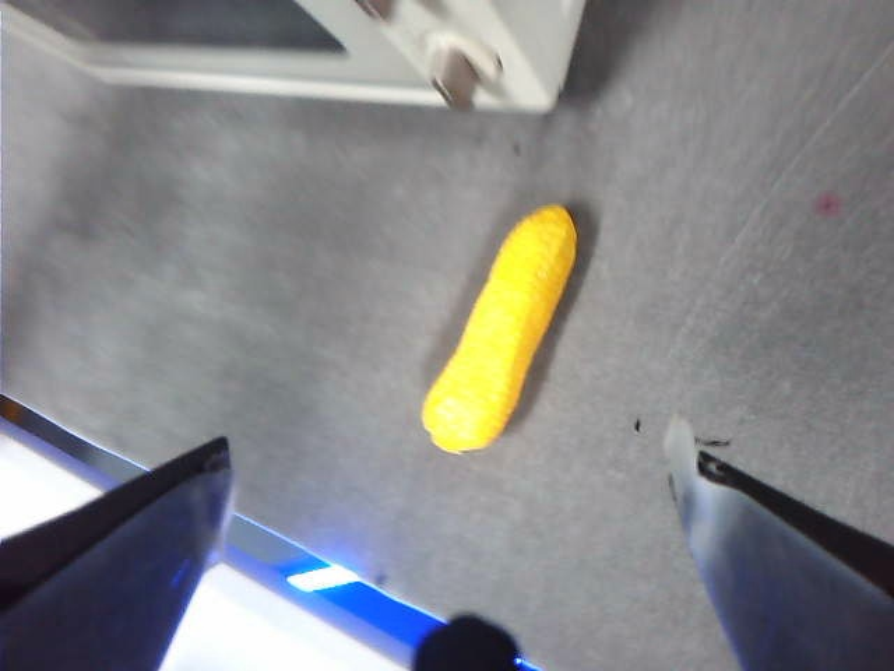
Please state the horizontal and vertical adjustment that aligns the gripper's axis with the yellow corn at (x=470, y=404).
6mm right, 71mm down
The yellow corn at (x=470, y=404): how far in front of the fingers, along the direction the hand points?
158mm
